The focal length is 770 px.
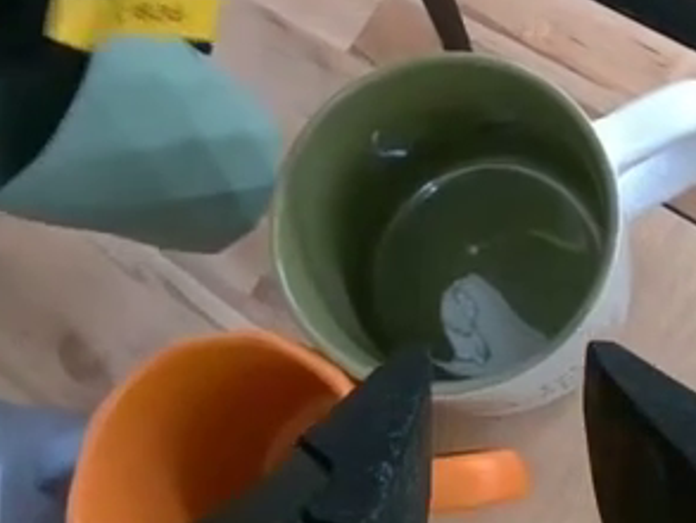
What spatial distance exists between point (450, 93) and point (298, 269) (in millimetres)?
70

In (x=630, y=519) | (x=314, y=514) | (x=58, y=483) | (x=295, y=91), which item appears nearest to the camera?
(x=314, y=514)

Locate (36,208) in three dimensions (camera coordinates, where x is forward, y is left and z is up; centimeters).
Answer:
(25.7, 9.7, 1.7)

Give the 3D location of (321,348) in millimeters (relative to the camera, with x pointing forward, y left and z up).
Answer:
(207, 6, -23)

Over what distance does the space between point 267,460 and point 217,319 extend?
10.2cm

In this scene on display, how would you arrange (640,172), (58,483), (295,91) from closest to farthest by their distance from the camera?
(640,172), (58,483), (295,91)

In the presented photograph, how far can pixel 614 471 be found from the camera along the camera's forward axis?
0.09 meters

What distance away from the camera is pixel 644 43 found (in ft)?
1.07

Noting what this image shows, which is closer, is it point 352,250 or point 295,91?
point 352,250

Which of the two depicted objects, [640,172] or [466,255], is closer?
[640,172]

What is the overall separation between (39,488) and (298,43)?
23.0 centimetres

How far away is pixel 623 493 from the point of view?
0.278ft

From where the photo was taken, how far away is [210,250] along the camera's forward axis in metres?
0.33

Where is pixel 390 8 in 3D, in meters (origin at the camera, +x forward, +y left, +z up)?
(0.377, -0.022, 0.124)

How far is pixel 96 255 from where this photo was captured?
40.7cm

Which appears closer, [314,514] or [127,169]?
[314,514]

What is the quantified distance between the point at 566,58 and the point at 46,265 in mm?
280

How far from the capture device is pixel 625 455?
0.273ft

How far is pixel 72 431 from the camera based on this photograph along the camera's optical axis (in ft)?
1.07

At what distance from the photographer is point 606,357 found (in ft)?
0.31

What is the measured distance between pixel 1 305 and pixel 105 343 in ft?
0.22

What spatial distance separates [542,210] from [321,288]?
3.80 inches

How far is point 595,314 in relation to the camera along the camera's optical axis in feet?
0.64
